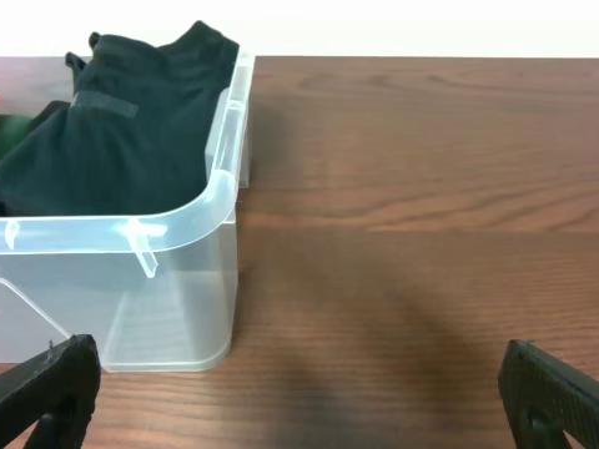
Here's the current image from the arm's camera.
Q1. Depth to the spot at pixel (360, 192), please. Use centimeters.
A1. approximately 34.7 centimeters

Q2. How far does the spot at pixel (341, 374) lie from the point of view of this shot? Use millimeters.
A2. approximately 232 millimeters

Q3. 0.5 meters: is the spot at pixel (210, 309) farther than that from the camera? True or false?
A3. false

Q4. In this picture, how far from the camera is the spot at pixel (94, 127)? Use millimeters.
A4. approximately 253 millimeters

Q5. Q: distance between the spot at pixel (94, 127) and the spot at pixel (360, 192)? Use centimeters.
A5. approximately 20.6 centimeters

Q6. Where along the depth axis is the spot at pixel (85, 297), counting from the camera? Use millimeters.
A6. approximately 175 millimeters

